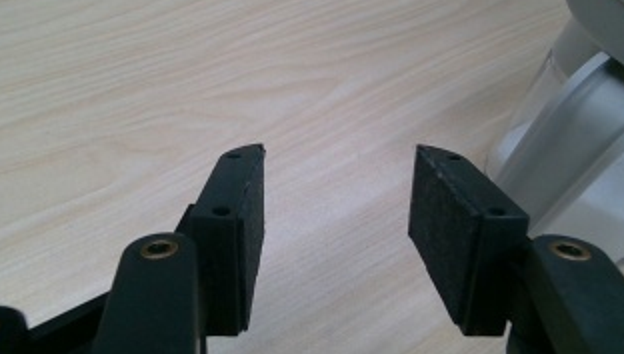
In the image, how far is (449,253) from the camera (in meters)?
0.090

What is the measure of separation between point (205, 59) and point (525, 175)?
0.588 ft

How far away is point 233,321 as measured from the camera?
84mm

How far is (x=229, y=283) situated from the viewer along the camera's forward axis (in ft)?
0.269

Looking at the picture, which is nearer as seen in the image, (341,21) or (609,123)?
(609,123)

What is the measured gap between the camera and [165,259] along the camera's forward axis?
71mm

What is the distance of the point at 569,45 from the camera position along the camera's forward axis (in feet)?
0.468

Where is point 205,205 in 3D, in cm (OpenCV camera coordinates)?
(-2.1, 0.5, 8.3)

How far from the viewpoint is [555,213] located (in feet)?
0.442

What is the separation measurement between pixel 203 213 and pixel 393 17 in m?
0.242

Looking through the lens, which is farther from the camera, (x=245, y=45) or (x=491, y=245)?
(x=245, y=45)

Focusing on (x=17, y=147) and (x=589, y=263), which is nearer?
(x=589, y=263)

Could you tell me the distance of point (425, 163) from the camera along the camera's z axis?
4.14 inches

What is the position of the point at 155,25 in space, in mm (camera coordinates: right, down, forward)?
(-94, -91, 260)

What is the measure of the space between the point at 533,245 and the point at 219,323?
60mm

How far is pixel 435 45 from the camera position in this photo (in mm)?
268

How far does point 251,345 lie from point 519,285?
0.338 feet

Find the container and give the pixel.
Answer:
(603, 177)
